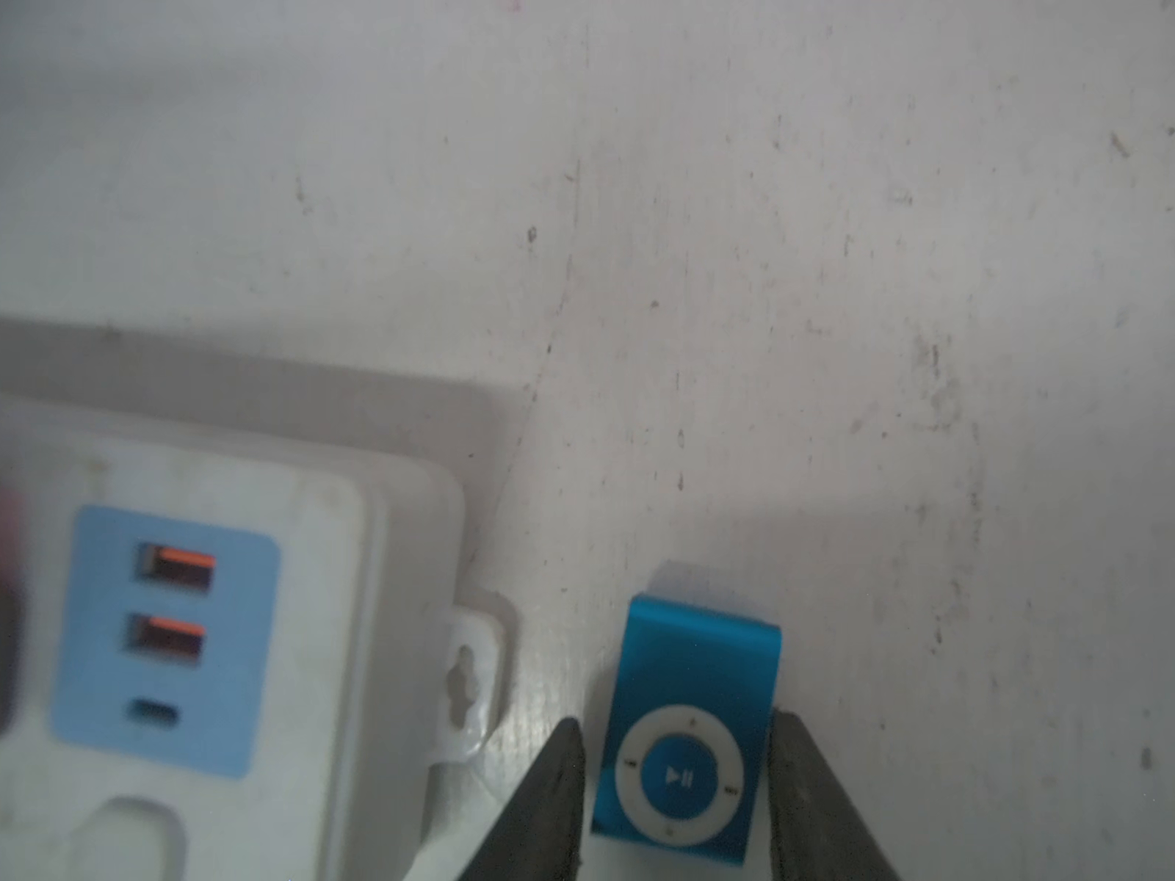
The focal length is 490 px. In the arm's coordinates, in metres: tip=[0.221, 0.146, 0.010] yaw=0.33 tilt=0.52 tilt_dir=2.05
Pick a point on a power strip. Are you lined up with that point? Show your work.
Power strip: at (247, 634)
Where the gripper would land: (641, 736)
Gap right in the image ≈ -0.059 m
Gap up in the image ≈ 0.025 m
Image right, in the arm's axes = (cos(yaw), sin(yaw)) = (cos(0.33), sin(0.33)) = (0.946, 0.324)
Image up, in the arm's axes = (-sin(yaw), cos(yaw)) = (-0.324, 0.946)
Move = gap right · image right + gap up · image up = -0.059 · (0.946, 0.324) + 0.025 · (-0.324, 0.946) = (-0.064, 0.005) m
Goal = tip + move = (0.221, 0.146) + (-0.064, 0.005) = (0.157, 0.151) m
Length of the move = √((-0.064)² + 0.005²) = 0.064 m
Lined up (within 0.02 m)? 0.064 ≥ 0.02, so no
